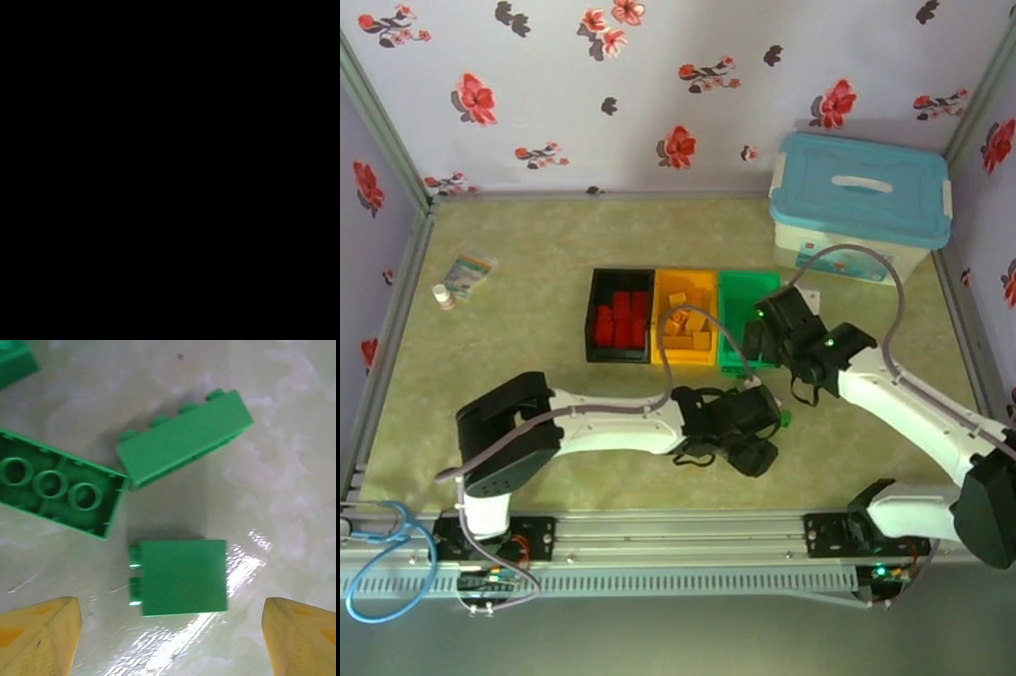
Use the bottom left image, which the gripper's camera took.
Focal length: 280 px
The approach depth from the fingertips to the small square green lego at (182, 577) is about 2 cm.
